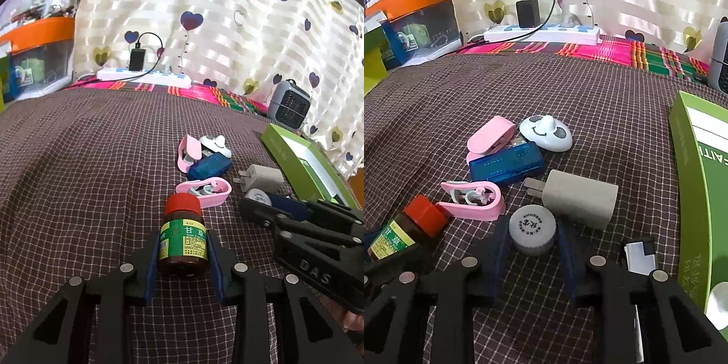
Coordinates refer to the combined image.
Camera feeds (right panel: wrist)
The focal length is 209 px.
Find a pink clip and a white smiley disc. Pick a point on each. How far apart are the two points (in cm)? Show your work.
Pink clip: at (474, 201), depth ≈ 13.4 cm
White smiley disc: at (546, 133), depth ≈ 15.4 cm
Gap across the image ≈ 6.8 cm
Depth gap = 15.4 − 13.4 = 2.0 cm
Total distance = √(gap across the image² + depth gap²) = √(6.8² + 2.0²) = 7.1 cm
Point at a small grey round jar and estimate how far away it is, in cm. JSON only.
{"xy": [532, 230], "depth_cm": 10.9}
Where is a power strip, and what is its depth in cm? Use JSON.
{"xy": [542, 33], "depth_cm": 35.4}
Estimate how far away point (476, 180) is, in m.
0.14
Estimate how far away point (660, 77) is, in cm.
24.1
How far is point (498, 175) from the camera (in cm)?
13.9
